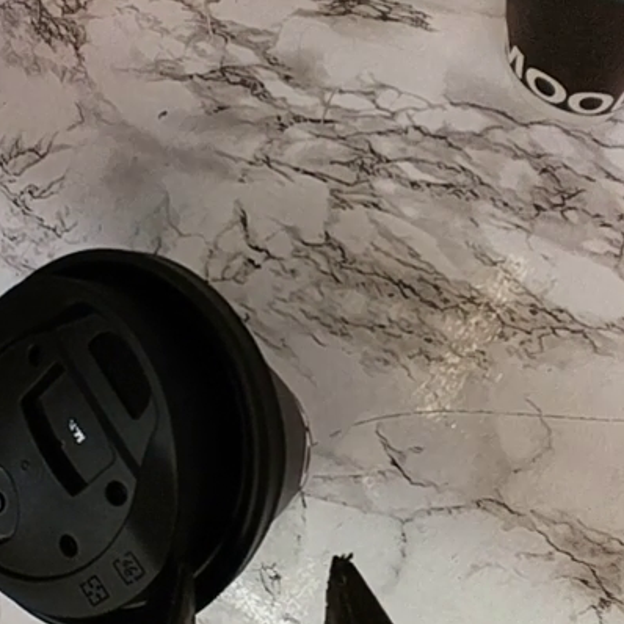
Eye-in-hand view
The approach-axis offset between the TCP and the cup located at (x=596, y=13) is 9.8 centimeters.
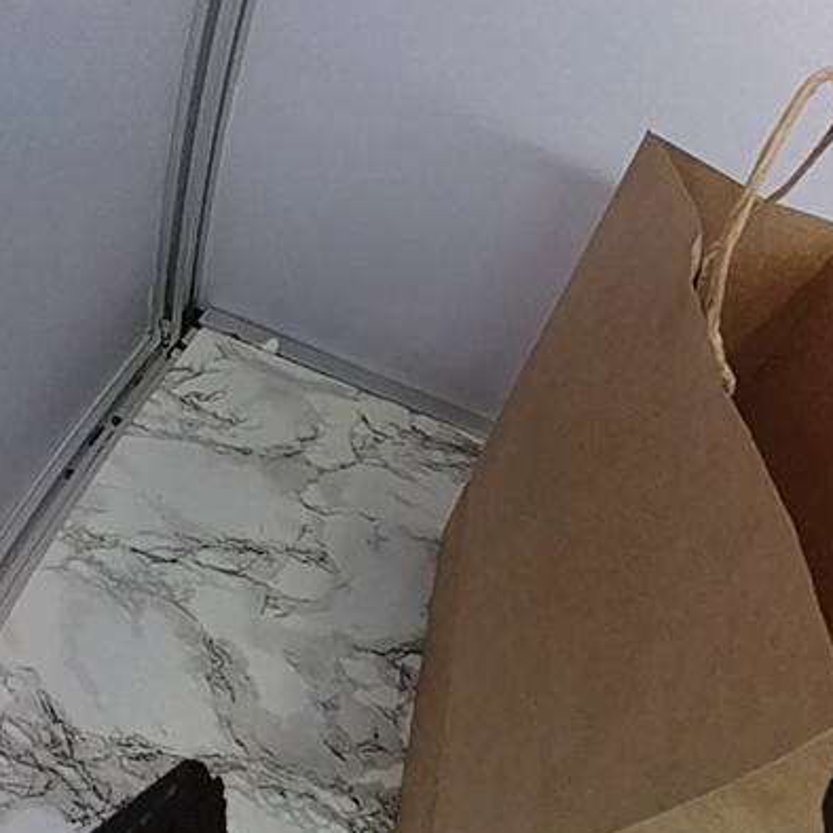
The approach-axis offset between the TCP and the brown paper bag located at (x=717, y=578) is 7.2 centimeters.
